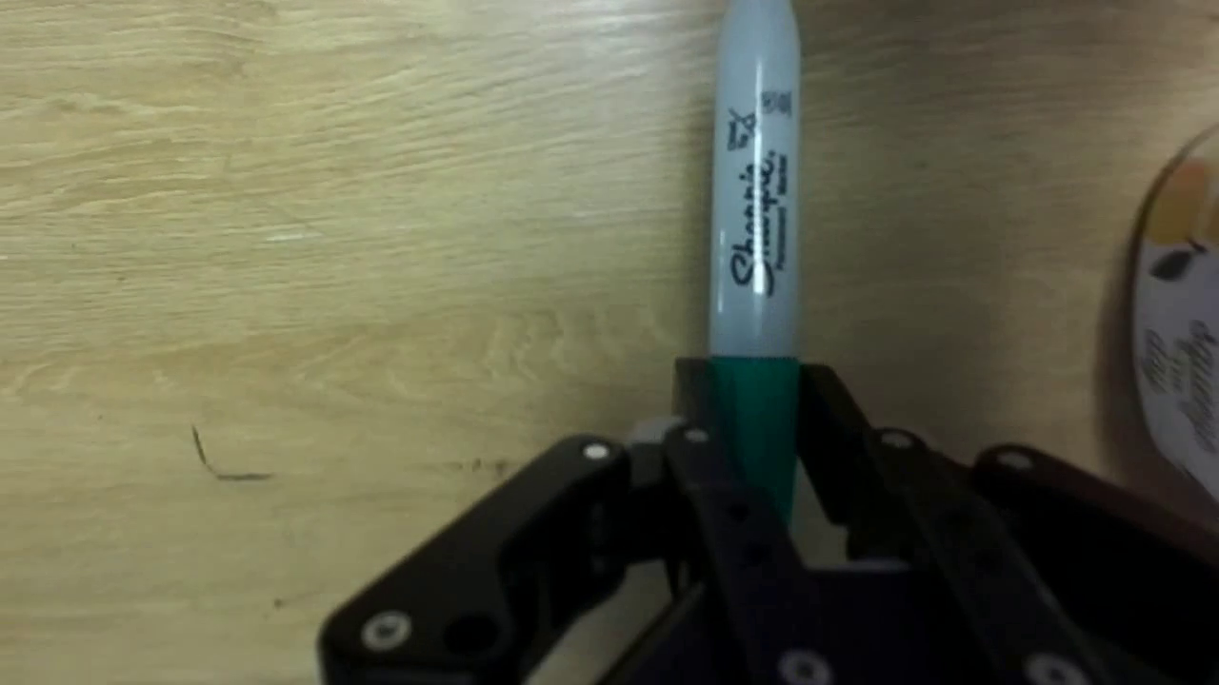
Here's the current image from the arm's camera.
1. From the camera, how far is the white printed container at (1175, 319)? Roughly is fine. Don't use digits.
Two hundred forty-four millimetres
